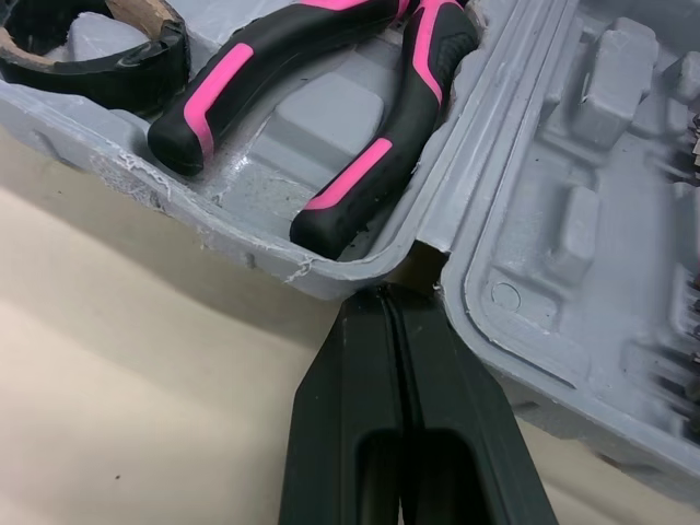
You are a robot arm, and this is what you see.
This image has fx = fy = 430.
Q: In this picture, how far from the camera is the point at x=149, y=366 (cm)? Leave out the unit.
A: 9.3
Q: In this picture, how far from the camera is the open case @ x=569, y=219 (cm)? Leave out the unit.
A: 11.3
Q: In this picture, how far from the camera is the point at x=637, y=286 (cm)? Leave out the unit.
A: 11.0
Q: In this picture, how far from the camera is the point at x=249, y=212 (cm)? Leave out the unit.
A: 10.7
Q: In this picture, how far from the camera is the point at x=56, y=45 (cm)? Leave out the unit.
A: 10.8
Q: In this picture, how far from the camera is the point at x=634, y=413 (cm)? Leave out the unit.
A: 9.3
